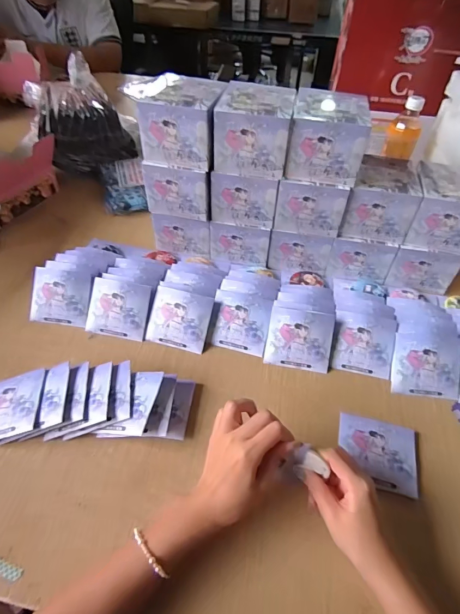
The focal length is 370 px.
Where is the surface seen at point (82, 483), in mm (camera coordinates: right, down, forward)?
(-170, 203, 426)

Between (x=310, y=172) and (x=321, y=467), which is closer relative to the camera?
(x=321, y=467)

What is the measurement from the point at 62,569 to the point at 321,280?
53.8 centimetres

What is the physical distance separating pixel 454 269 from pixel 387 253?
0.367 feet

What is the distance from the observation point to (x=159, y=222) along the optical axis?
654mm

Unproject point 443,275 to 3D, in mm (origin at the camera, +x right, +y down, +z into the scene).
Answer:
(364, -53, 632)

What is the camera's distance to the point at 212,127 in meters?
0.52

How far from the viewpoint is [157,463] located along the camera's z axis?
0.45 meters

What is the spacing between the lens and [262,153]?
53.3cm

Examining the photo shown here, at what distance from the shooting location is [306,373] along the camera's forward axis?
0.54 meters

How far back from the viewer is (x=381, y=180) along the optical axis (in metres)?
0.56

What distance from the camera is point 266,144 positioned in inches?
20.58

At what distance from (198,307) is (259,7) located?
202.9cm

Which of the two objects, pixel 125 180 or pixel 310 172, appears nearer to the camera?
pixel 310 172

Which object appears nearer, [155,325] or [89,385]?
[89,385]

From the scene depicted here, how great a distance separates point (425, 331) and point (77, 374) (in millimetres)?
490

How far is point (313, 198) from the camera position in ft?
1.88

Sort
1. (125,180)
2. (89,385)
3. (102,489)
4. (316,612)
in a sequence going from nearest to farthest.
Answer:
1. (316,612)
2. (102,489)
3. (89,385)
4. (125,180)

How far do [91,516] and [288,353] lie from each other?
0.32 m

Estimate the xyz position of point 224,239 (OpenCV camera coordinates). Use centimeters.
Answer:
(-1.0, -11.9, 65.6)

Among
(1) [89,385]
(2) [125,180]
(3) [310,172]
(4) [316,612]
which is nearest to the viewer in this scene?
(4) [316,612]

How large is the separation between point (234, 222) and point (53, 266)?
30.2 centimetres

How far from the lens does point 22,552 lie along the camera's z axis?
38.6 cm
